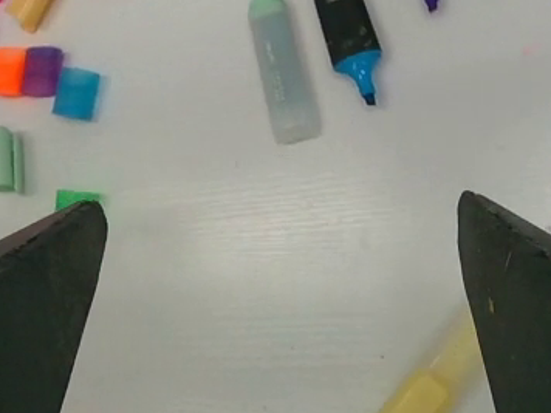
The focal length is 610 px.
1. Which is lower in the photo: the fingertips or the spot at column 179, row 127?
the fingertips
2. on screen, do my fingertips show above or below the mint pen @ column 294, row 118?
below
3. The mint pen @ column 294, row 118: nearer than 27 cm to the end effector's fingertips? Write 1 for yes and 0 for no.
1
